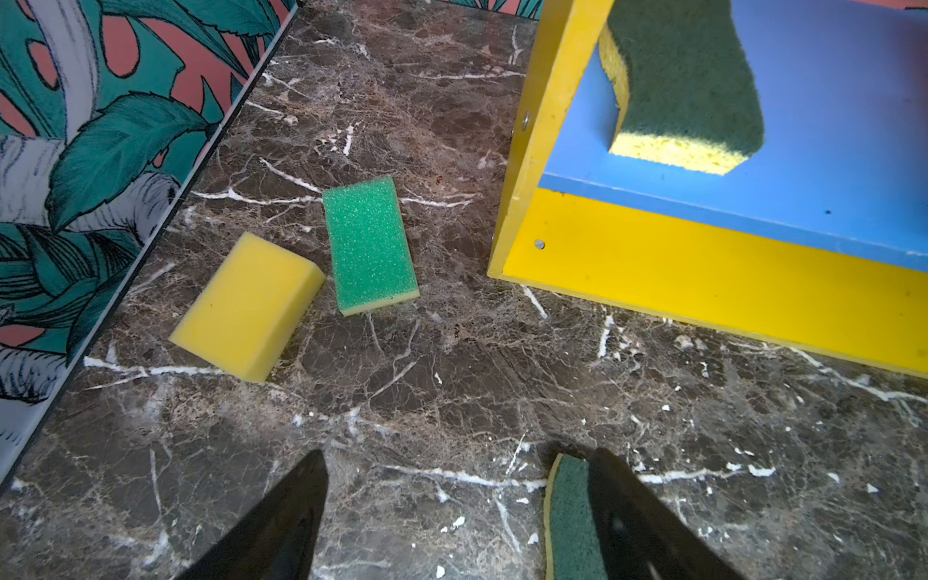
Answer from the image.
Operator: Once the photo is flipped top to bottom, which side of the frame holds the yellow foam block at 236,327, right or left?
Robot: Left
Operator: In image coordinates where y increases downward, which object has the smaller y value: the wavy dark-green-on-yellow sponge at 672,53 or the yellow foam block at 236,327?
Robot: The wavy dark-green-on-yellow sponge
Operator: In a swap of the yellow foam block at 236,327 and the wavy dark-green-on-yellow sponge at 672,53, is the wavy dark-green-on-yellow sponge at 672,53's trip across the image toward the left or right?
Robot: Left
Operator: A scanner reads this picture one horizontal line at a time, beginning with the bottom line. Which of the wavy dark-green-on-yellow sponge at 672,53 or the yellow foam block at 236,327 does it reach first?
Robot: The yellow foam block
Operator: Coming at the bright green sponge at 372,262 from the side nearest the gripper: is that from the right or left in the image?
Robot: Right
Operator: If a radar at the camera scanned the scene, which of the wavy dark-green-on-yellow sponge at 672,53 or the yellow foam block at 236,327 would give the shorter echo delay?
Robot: The wavy dark-green-on-yellow sponge
